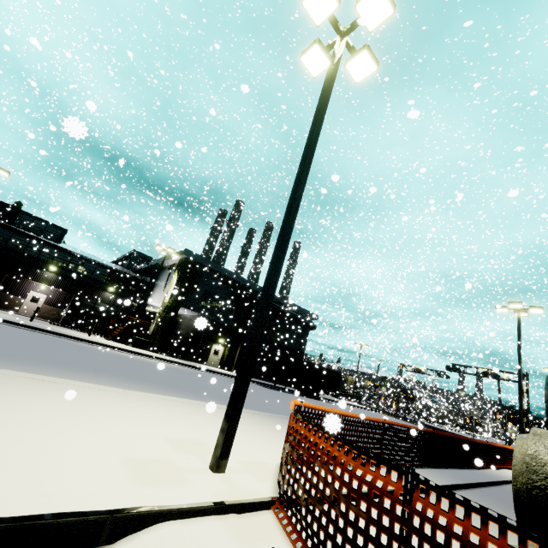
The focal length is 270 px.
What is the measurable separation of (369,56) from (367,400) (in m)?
44.7

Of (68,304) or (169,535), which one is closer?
(169,535)

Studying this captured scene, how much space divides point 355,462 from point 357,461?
1.1 inches

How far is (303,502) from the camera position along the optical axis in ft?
9.91

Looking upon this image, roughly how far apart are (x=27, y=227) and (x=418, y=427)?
40.3 m

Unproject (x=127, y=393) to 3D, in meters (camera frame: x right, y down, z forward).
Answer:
(-3.75, 3.05, 6.99)

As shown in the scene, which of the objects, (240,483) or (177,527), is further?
(240,483)

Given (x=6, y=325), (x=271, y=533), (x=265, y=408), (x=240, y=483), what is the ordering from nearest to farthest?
(x=271, y=533)
(x=240, y=483)
(x=265, y=408)
(x=6, y=325)

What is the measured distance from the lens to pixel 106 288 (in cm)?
3241

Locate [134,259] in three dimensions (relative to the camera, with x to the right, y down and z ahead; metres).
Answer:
(-27.17, -2.76, 53.50)

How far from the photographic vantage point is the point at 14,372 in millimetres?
5844

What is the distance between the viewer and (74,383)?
6391mm

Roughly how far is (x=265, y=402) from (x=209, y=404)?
12128 mm

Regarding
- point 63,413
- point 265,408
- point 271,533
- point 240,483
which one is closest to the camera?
point 271,533

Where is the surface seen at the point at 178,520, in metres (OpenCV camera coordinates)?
(-0.98, 2.53, 2.82)

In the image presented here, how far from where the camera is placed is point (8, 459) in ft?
9.02

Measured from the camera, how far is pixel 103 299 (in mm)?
32094

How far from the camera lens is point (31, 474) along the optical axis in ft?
8.58

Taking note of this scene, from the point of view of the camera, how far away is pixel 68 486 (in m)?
2.61

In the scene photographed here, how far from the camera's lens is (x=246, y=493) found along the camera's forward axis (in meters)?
3.47

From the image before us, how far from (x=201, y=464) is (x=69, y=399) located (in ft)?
9.21

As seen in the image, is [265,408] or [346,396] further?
[346,396]

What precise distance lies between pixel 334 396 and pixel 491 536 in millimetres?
45847
